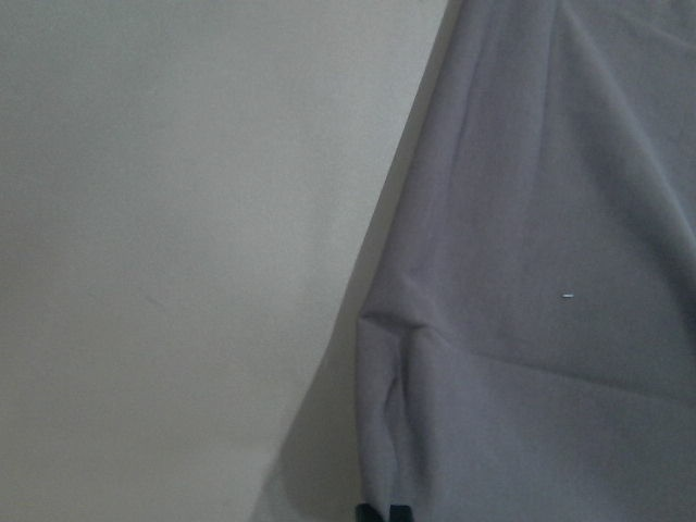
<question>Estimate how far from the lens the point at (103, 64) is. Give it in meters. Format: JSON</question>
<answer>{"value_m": 0.20}</answer>
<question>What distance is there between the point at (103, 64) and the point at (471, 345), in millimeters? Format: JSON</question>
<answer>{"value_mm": 181}</answer>
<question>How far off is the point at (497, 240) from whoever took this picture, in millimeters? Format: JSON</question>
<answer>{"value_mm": 213}</answer>
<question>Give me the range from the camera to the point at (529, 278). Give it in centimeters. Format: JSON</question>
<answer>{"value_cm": 21}</answer>
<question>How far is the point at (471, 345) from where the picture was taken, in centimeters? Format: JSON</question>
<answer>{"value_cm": 20}</answer>
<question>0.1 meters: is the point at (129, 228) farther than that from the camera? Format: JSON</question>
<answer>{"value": true}</answer>
